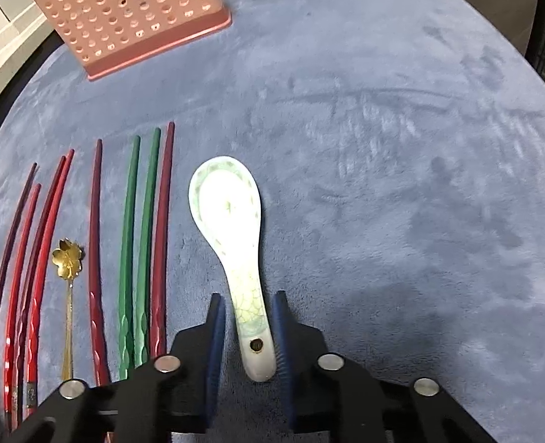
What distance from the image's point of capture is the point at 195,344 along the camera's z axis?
0.293ft

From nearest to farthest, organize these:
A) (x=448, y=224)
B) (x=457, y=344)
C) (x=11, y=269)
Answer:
(x=457, y=344), (x=448, y=224), (x=11, y=269)

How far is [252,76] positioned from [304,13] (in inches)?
4.65

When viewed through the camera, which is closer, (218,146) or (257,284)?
(257,284)

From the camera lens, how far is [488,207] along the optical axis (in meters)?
0.143

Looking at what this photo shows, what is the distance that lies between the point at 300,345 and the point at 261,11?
33.6 centimetres

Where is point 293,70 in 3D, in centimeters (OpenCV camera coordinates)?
(1.8, -11.8, 22.5)

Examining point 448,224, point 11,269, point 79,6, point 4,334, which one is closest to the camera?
point 448,224

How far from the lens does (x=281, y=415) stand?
4.70 inches

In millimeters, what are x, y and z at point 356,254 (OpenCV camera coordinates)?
(41, 16, 148)

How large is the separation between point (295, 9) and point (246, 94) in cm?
15.1

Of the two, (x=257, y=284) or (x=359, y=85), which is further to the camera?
(x=359, y=85)

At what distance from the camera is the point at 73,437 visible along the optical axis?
0.045 metres

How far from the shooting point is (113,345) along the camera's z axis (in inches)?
5.90

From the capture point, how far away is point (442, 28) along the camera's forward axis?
228 mm

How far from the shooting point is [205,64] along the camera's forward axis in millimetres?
256

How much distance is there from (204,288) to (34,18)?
969 millimetres

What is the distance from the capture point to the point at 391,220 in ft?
0.500

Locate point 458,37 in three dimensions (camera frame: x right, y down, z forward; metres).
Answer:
(0.177, -0.170, 0.218)

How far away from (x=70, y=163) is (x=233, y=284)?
0.200 m

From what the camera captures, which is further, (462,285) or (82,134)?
(82,134)

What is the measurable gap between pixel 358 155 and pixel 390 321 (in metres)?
0.095

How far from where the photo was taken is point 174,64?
0.888 feet
